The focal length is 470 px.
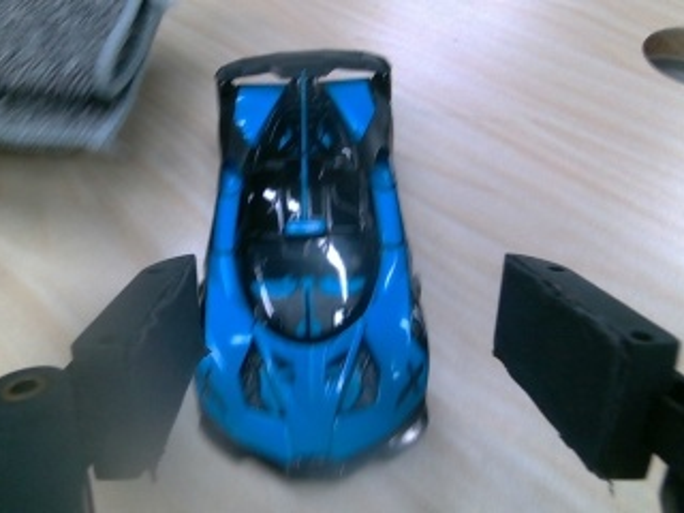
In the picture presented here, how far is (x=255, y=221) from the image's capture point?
0.149m

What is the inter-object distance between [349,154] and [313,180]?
16 mm

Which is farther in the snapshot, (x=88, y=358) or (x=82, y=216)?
(x=82, y=216)

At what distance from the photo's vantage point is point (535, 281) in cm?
8.4

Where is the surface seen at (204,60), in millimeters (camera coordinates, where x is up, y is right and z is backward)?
(101, -72, -235)

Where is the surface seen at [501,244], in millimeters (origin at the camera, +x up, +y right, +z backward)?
(4, 58, -176)

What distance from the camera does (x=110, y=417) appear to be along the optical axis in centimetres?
6.1

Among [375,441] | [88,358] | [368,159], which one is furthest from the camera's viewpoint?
[368,159]

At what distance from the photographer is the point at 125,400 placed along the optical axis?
0.061 m

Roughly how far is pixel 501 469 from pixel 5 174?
0.223 metres

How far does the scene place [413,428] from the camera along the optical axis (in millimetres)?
137

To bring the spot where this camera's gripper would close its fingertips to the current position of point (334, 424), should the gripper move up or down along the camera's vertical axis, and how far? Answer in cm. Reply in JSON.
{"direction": "down", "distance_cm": 3.8}

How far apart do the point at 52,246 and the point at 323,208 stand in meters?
0.110

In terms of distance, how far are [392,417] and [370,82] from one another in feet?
0.394

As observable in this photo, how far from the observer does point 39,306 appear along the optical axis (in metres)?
0.158

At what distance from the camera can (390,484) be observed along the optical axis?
13.2 centimetres

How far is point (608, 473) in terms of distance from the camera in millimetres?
70

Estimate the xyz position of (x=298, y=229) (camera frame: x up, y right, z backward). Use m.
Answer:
(0.008, -0.014, -0.145)

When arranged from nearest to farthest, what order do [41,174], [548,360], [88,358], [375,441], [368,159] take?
[88,358]
[548,360]
[375,441]
[368,159]
[41,174]

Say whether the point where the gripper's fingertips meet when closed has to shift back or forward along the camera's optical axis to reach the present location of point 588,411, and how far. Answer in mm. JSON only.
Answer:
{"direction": "back", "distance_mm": 41}

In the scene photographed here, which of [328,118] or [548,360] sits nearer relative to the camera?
[548,360]

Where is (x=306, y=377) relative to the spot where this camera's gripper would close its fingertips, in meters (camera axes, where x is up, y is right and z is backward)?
(-0.026, -0.010, -0.013)

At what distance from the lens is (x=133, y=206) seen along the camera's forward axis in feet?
0.601

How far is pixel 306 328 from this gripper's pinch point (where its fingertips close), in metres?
0.025

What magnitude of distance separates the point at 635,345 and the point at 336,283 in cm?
8.4

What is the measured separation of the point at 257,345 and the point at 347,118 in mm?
88

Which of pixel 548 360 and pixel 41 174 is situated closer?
pixel 548 360
